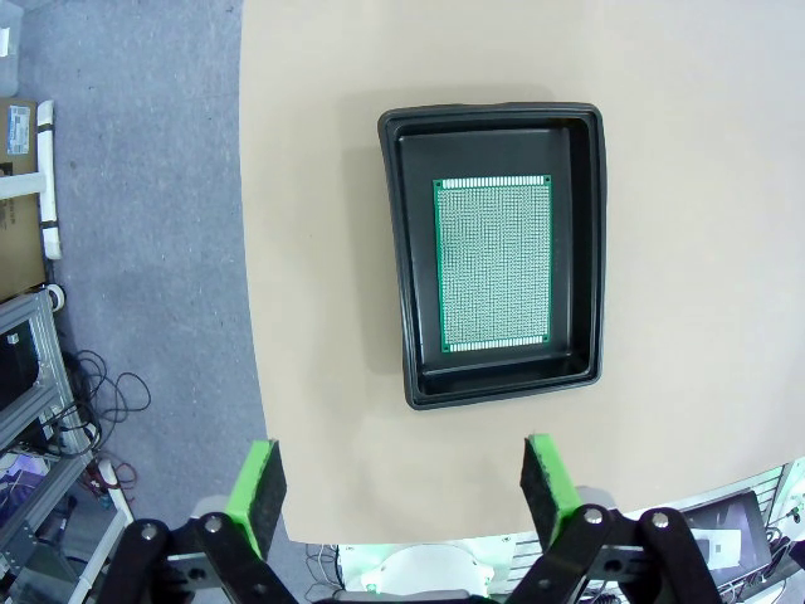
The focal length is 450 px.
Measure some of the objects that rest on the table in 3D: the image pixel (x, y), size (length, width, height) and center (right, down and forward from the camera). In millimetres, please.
black plastic tray: [565, 141], [189, 139, 33], [63, -29, 285] mm

